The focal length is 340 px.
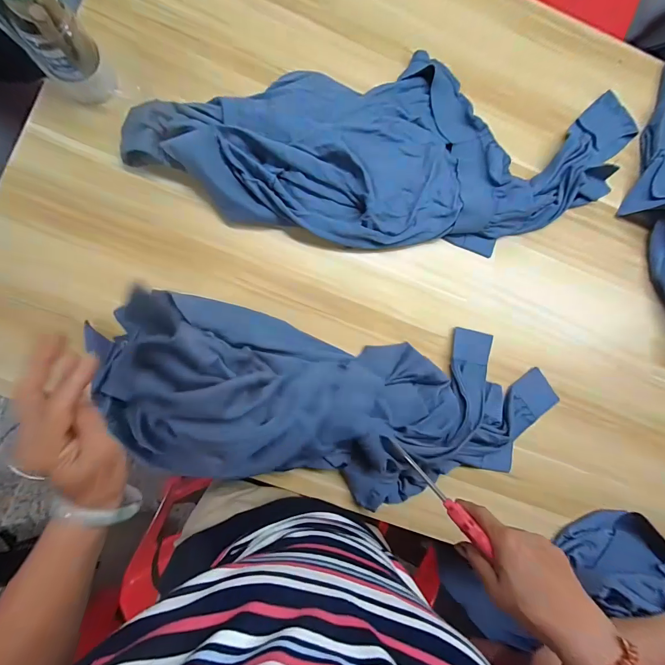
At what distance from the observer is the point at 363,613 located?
0.828 feet

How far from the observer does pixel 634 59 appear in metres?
0.634

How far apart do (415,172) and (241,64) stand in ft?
1.178

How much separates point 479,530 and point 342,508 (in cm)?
27.5

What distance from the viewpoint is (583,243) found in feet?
2.230

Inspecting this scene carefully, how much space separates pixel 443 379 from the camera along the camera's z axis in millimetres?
575

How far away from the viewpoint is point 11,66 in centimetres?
81.2

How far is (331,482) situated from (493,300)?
42.6 cm

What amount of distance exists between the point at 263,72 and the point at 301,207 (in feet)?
0.904

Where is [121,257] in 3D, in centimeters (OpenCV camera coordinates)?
(-35.8, -12.7, 57.8)

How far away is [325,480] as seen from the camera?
575 millimetres

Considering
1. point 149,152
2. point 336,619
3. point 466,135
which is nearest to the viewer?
point 336,619

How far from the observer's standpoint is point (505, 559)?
322 mm

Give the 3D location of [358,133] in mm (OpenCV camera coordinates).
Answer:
(40, -305, 521)

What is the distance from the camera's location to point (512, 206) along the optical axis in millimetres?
580

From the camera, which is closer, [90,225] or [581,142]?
[90,225]

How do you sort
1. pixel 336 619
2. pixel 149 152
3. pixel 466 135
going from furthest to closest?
pixel 466 135 → pixel 149 152 → pixel 336 619

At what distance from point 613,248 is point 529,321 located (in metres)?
0.229

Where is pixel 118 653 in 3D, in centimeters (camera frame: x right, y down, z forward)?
(-12.9, 19.3, 20.4)

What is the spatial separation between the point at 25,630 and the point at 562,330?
2.559ft

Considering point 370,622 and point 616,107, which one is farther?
point 616,107

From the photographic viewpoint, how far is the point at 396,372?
559 millimetres

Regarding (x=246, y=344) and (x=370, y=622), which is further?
(x=246, y=344)
